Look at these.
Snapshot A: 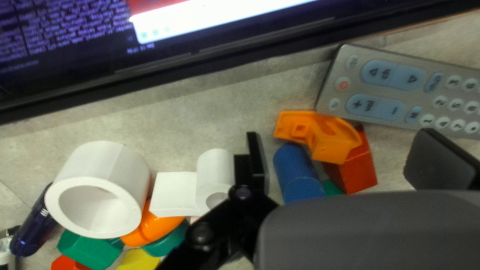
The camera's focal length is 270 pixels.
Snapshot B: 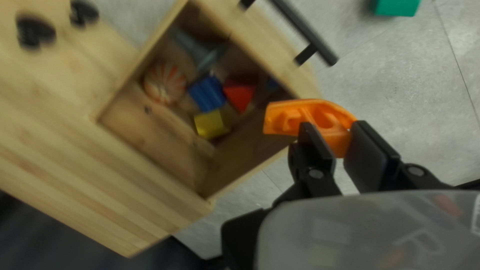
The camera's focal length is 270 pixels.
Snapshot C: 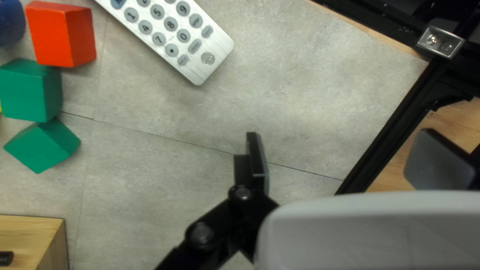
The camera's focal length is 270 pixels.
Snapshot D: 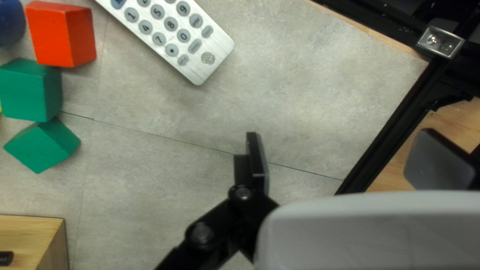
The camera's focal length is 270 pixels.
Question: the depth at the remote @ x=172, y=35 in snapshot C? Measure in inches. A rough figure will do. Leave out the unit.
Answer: 8

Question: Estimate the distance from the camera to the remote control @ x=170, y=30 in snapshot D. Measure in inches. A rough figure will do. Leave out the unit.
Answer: 8

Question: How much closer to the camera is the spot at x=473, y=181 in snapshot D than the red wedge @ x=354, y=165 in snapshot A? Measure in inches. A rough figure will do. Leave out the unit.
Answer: 3

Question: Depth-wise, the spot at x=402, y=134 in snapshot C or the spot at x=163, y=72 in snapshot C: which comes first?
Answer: spot at x=163, y=72 in snapshot C

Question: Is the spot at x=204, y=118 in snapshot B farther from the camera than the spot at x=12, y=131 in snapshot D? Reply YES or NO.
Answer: YES.

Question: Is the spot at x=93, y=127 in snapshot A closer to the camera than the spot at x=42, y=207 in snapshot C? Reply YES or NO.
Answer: YES.

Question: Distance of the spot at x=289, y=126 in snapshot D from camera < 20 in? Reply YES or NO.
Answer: YES.

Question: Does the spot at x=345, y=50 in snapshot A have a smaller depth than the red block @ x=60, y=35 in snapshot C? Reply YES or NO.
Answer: YES.

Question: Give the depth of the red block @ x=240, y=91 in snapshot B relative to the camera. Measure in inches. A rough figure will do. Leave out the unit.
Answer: 13

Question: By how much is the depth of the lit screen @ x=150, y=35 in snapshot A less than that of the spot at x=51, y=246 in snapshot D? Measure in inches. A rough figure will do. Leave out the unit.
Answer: 6

